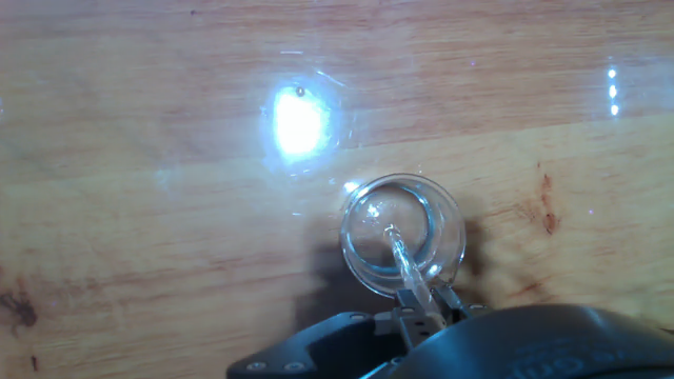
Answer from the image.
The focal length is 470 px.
<question>i need the depth for the point at (83, 18)</question>
<answer>385 millimeters</answer>
<question>What depth does the camera see the point at (67, 105) at?</question>
<answer>387 millimeters</answer>
<question>How far off is the point at (311, 181) from whoever took this picture?</question>
<answer>400 millimeters</answer>
<question>how far is the point at (181, 327) from the point at (246, 40) in real life</question>
<answer>244 millimeters</answer>
<question>Tell me how far into the scene the point at (501, 303) sits, measured from the camera.</question>
<answer>412 millimeters</answer>
<question>How far does the point at (246, 40) lie from the point of view of this shot?</question>
<answer>394 millimeters</answer>
